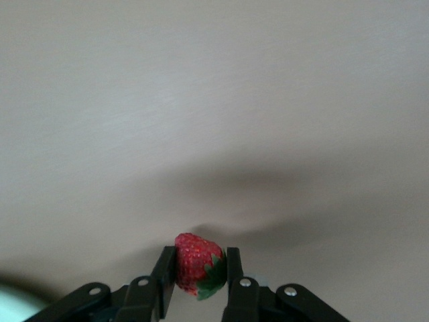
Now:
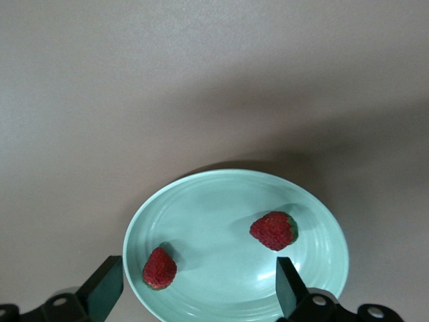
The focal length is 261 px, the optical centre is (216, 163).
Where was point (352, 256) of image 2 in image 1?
out of view
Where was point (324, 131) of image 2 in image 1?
[83, 241]
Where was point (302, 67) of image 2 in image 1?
[54, 177]
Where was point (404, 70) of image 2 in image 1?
[151, 186]
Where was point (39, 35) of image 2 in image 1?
out of view
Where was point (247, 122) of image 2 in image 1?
[1, 228]
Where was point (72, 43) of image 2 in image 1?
out of view
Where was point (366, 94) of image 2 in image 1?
[120, 207]
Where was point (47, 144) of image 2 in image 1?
out of view
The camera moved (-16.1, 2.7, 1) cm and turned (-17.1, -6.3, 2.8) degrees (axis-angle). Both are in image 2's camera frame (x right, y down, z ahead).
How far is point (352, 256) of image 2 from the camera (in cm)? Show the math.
Same point in image 1: out of view, so can't triangulate
Depth ≈ 24.7 cm
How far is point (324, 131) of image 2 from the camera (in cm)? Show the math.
Same point in image 1: (83, 241)
Lens distortion: small
Corrected for the turn = (83, 241) rotated by (17.1, 6.3, -2.8) degrees = (124, 164)
Disparity in x = 124 - 324 = -200 px
Pixels from centre = 124 - 216 = -92 px
Depth = (focal length × move right - pixels from centre × move ahead) / disparity = (261 × (-16.1) - (-92) × 1) / (-200) = (-4202.1 - (-92)) / (-200) = -4110.1 / (-200) = 20.6 cm
